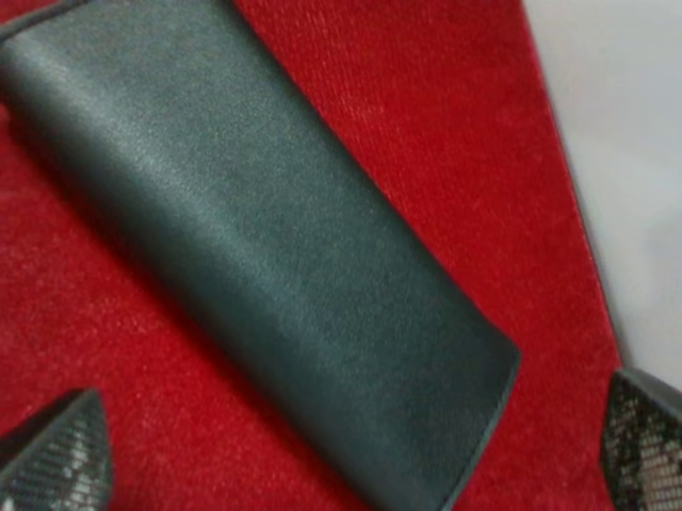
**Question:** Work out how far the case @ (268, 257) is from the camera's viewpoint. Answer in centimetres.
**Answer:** 17.6

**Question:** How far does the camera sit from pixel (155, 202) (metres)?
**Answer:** 0.168

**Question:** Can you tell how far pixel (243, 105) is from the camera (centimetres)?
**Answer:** 17.8

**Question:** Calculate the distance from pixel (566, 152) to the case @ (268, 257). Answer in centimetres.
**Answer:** 13.6

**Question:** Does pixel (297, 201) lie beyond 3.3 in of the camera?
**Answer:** yes

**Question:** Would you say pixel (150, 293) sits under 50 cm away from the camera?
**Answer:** yes

